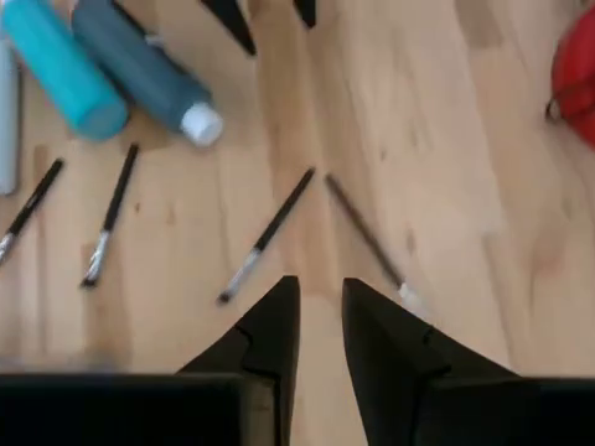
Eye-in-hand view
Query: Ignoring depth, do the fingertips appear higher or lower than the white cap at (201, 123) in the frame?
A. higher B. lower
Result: B
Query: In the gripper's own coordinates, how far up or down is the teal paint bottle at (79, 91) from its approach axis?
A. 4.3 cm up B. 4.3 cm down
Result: A
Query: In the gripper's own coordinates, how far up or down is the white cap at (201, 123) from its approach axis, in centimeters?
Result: 1.9 cm up
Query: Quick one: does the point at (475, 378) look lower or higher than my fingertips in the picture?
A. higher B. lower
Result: B
